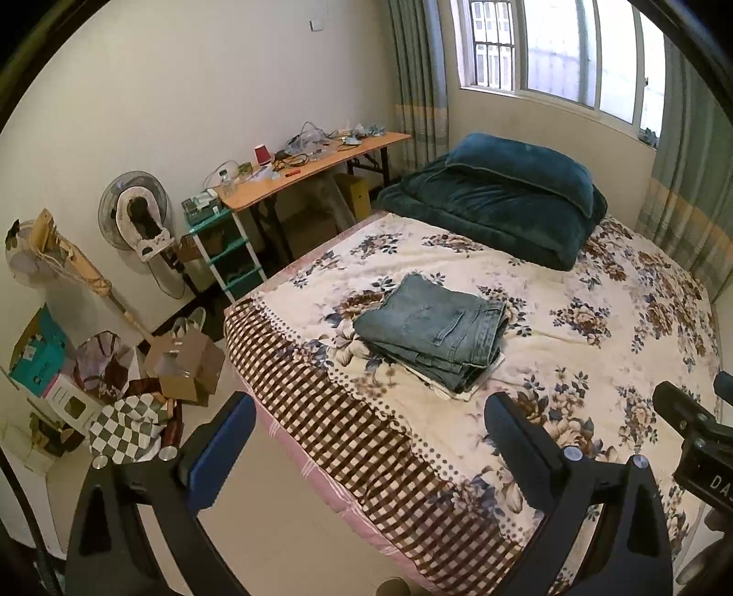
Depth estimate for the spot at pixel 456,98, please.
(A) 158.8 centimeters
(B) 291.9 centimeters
(A) 158.8 centimeters
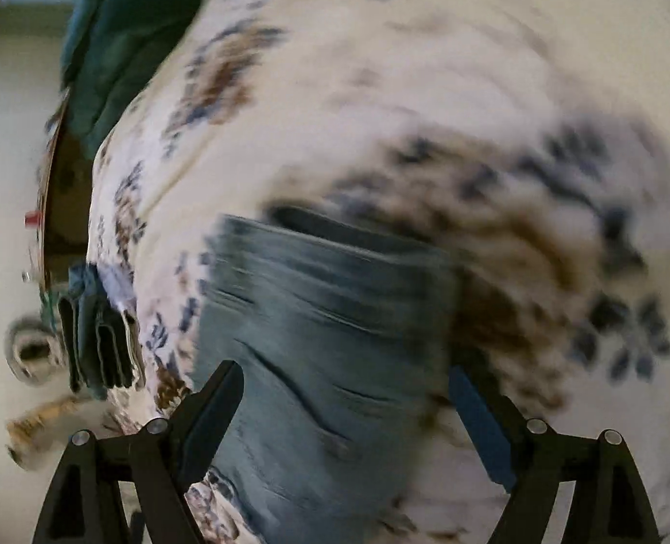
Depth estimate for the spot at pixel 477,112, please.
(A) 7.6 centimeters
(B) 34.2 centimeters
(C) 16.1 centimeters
(C) 16.1 centimeters
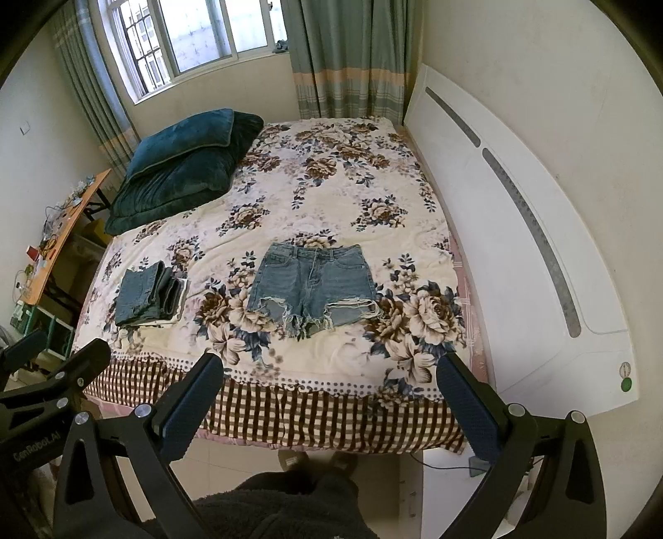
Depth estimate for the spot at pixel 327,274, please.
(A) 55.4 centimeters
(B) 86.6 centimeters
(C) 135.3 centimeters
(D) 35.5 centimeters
(B) 86.6 centimeters
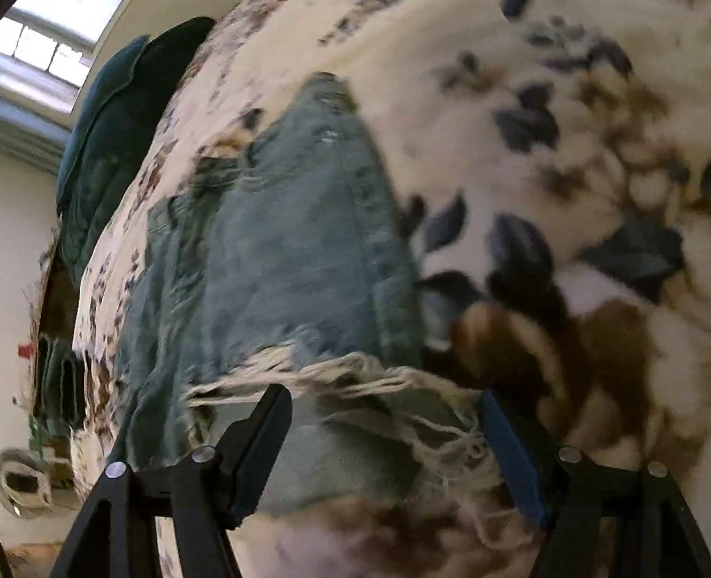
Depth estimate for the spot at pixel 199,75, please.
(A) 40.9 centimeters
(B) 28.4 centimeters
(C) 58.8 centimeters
(C) 58.8 centimeters
